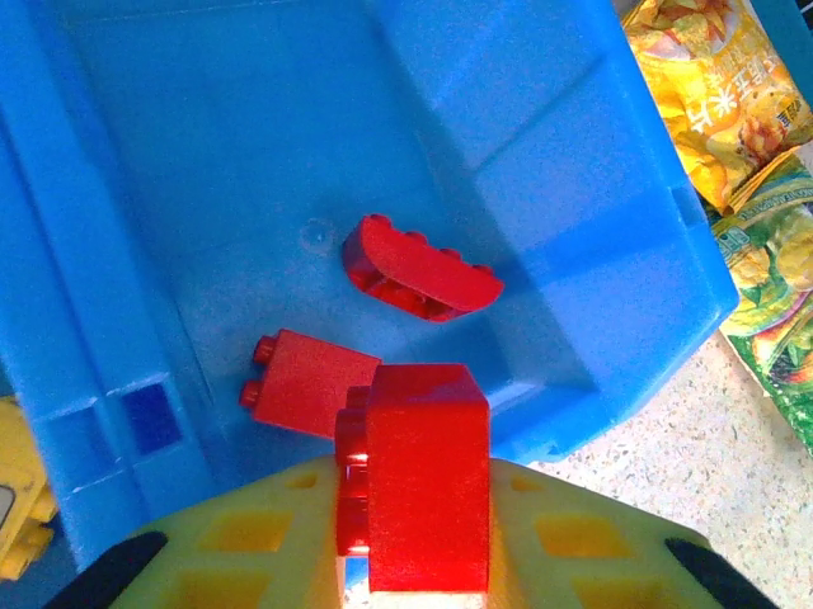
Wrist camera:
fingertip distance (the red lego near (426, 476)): 17 mm
